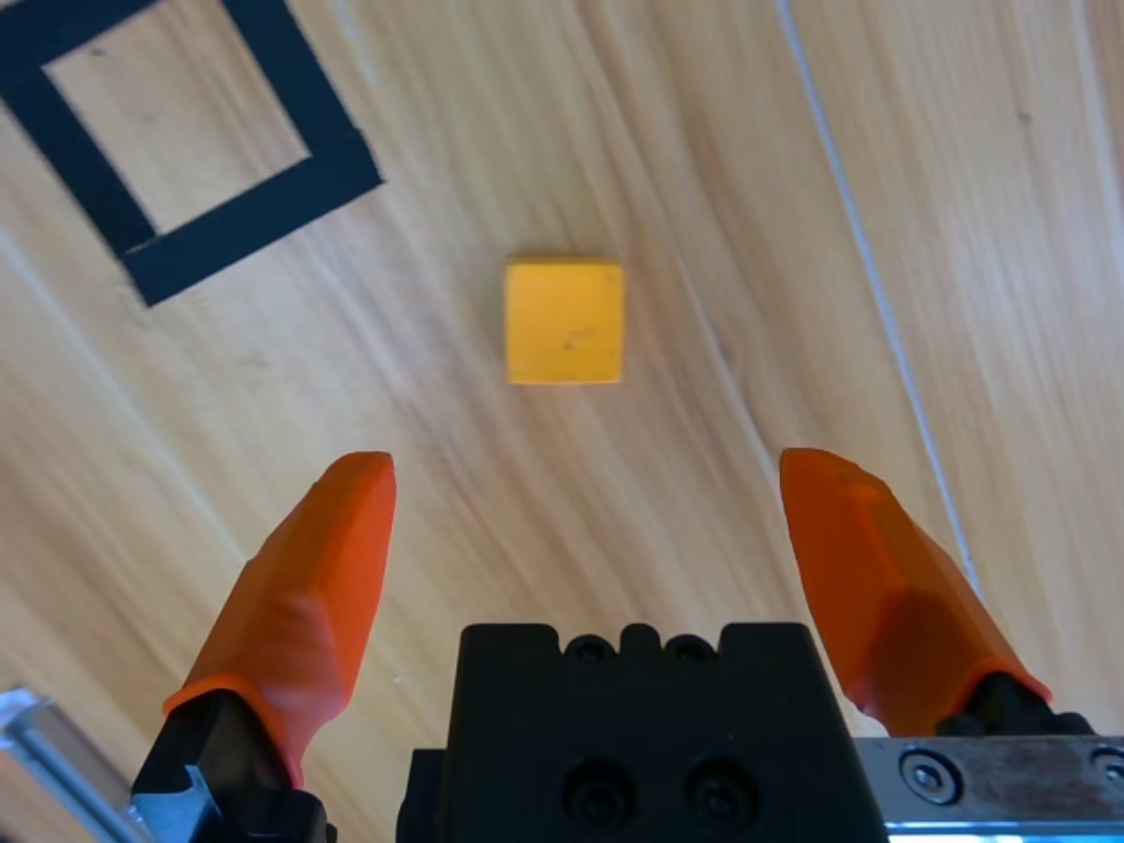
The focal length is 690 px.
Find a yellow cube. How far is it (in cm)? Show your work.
Pixel: (564, 302)
Edges: (564, 260), (564, 381)
Size in pixels = 381 - 260 = 121 px
Physical size: about 4.0 cm
Depth = focal length * physical size / size in pixels = 690 * 4.0 / 121 = 22.8 cm
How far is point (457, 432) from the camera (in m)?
0.281
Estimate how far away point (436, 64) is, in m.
0.239
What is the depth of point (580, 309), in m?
0.231
